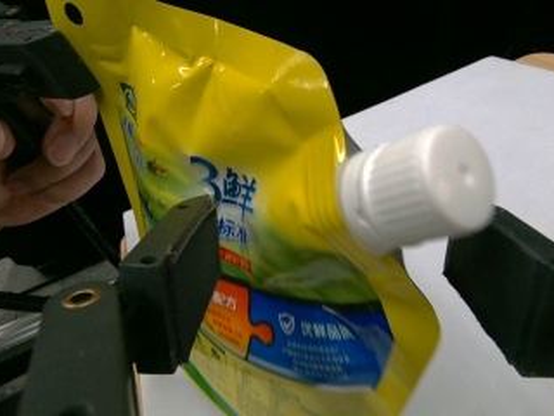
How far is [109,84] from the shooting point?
0.139 m

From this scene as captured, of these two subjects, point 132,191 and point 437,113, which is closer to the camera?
point 132,191

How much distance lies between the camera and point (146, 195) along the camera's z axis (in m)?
0.152

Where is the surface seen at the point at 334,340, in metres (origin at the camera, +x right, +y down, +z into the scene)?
(0.018, 0.041, 0.115)

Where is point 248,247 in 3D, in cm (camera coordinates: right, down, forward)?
(-0.9, 1.3, 12.2)

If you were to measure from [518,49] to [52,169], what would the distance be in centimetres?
135.2

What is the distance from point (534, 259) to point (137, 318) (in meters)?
0.074

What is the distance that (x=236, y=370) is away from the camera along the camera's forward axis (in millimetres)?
152

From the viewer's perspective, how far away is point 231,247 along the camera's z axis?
0.418 feet

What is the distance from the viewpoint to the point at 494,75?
0.433 meters

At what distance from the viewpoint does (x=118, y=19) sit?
12.4 cm

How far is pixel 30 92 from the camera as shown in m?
0.147

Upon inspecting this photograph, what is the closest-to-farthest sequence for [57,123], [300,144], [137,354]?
1. [137,354]
2. [300,144]
3. [57,123]

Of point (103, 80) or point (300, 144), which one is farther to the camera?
point (103, 80)

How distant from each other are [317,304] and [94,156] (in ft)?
0.609

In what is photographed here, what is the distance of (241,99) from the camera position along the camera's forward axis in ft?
0.338

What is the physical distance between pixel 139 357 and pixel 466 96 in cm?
44.8
